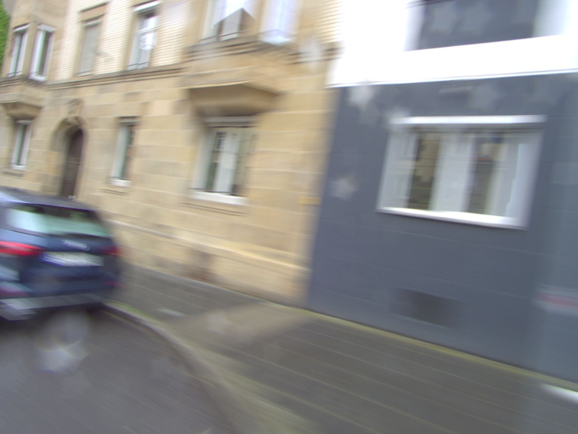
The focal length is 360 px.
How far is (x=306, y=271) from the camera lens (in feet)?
21.7

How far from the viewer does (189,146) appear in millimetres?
8668

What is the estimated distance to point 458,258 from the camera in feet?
17.8

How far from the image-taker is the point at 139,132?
9721mm

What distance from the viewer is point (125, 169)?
11618 mm

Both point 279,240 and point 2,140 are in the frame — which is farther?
point 2,140

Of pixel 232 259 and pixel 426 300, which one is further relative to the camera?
pixel 232 259

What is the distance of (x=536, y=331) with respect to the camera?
191 inches

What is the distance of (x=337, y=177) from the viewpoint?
21.6 feet

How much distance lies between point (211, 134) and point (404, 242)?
219 inches

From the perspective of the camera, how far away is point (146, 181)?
937 centimetres

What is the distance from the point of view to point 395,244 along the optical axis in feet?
19.4

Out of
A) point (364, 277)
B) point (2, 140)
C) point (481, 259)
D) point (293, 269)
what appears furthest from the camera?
point (2, 140)

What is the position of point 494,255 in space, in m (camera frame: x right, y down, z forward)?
(2.93, 0.53, 5.22)

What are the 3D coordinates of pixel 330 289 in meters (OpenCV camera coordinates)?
(0.74, 1.26, 6.40)

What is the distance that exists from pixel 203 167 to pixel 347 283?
459cm

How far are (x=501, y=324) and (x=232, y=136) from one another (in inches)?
250

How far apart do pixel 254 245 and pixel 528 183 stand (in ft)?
15.6

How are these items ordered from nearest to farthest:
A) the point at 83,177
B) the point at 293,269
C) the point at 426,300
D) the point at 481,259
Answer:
the point at 481,259 < the point at 426,300 < the point at 293,269 < the point at 83,177

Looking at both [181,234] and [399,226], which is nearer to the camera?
[399,226]

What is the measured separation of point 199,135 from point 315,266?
14.5ft

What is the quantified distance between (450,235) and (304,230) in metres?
2.52

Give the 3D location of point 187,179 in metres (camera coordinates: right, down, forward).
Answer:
(-2.46, -0.87, 8.56)
